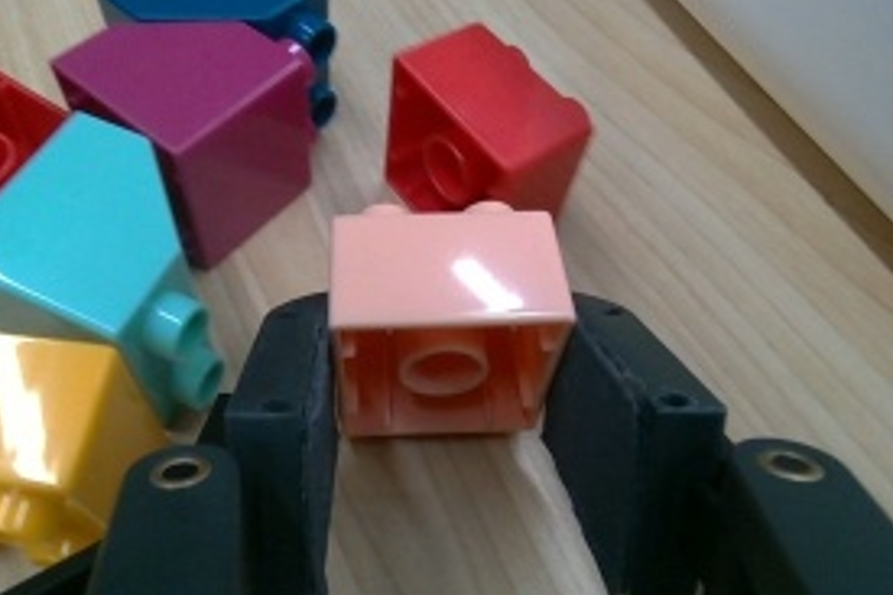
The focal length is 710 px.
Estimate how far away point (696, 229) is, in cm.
14.3
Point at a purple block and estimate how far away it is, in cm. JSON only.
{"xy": [186, 112], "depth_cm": 11.0}
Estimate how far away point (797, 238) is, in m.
0.143
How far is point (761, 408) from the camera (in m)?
0.122
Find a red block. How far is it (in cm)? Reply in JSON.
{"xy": [478, 112], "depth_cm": 11.3}
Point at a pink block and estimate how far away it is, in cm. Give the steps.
Location: (446, 326)
Endpoints: (329, 322), (573, 316)
Size in the image = √((573 - 329)² + (322 - 316)²) = 244 px
Physical size ≈ 2.7 cm
Depth = focal length × physical size / size in the image = 710 × 2.7 / 244 = 7.9 cm
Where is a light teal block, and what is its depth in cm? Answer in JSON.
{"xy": [82, 242], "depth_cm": 9.7}
